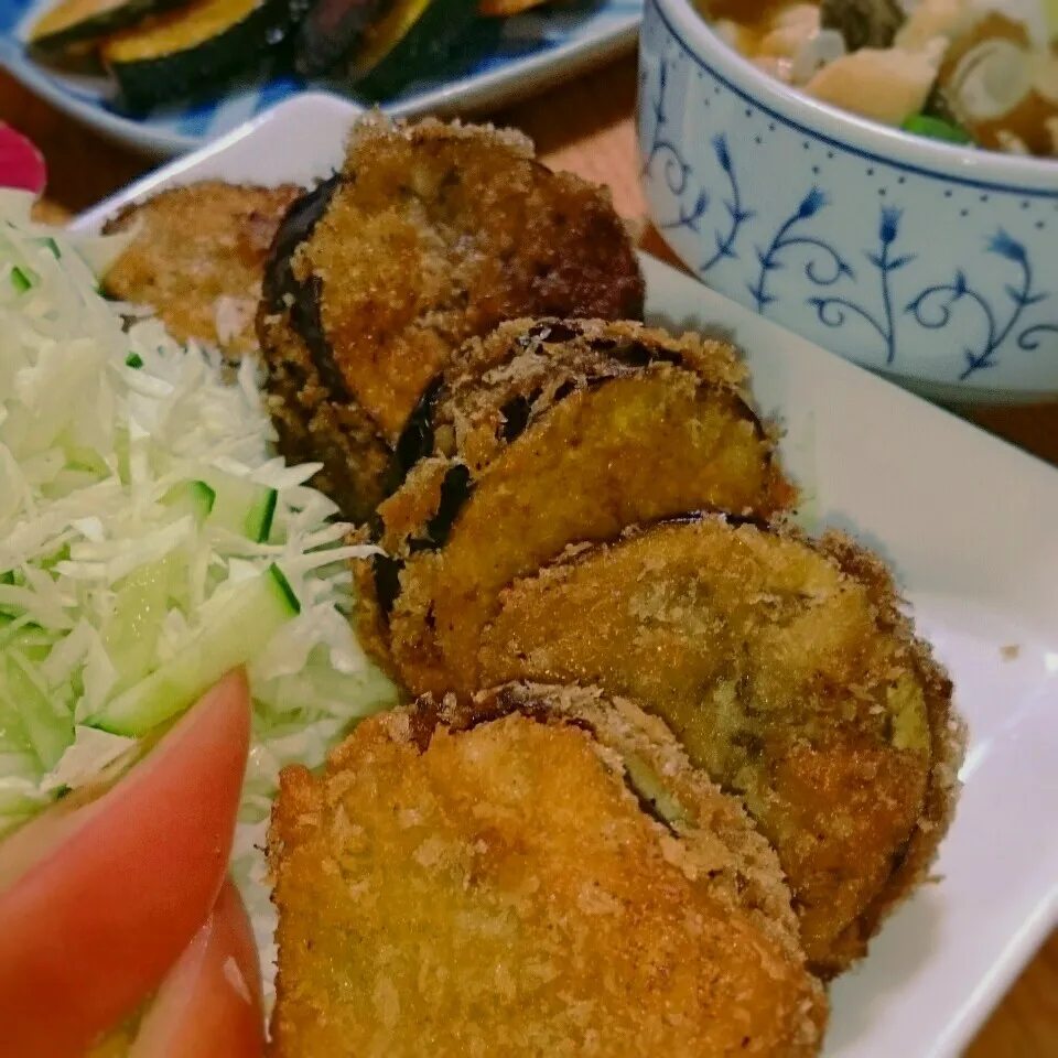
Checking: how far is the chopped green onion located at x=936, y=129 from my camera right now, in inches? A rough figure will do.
Close to 16in.
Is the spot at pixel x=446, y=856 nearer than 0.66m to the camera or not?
Yes.
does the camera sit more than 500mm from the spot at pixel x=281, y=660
No.
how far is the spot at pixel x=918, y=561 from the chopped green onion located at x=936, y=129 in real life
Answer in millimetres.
99mm
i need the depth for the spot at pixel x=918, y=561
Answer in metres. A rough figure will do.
Maybe 0.41m.
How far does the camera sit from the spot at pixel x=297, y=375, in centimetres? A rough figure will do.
Looks like 41cm.
